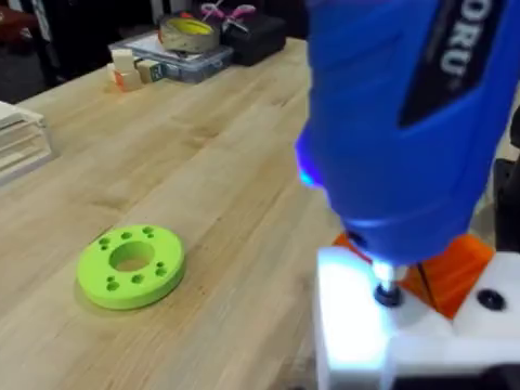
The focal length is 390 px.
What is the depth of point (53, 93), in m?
0.635
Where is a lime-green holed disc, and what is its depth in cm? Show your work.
Position in the image: (121, 287)
Opposite edges: (78, 267), (183, 267)
Span in pixels = 183 - 78 = 105 px
Actual span ≈ 8.7 cm
Depth = focal length · actual span / span in pixels = 390 · 8.7 / 105 = 32.3 cm
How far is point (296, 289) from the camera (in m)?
0.356
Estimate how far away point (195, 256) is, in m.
0.380
